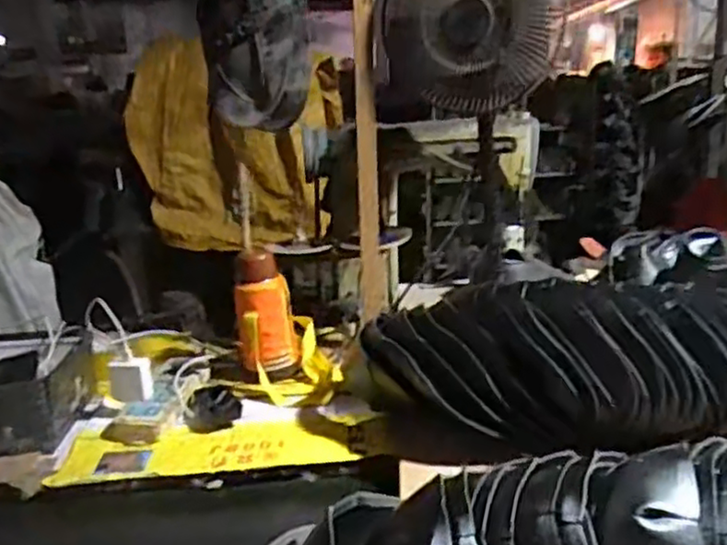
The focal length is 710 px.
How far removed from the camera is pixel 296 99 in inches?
43.37

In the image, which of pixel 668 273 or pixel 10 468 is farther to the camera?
pixel 668 273

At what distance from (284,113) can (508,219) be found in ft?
1.966

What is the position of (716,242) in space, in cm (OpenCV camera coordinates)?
(63.1, -5.5, 127.0)

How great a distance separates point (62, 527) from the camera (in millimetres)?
889

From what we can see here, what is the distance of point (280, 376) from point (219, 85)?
0.470 meters

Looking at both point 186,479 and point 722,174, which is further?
point 722,174

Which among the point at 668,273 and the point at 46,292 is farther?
the point at 46,292

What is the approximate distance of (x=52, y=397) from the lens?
3.164ft

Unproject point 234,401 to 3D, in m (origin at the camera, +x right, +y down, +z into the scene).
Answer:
(-0.187, 0.187, 1.030)

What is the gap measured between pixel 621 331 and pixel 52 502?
729mm

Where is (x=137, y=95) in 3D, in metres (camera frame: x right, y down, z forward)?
(-0.805, -0.631, 2.501)

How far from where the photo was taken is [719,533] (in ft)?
1.490

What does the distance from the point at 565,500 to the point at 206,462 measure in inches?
21.38

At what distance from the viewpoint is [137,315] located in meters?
2.512

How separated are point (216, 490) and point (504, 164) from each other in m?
0.861

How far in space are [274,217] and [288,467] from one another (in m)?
1.602

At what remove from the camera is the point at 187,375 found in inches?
43.54

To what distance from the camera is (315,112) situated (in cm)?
235.6

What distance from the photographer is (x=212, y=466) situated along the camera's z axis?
2.956 feet

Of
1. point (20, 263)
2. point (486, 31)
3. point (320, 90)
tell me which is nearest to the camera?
point (486, 31)

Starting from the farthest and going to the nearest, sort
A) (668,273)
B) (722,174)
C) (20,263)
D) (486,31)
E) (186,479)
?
(20,263)
(722,174)
(668,273)
(486,31)
(186,479)

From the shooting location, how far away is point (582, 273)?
5.179ft
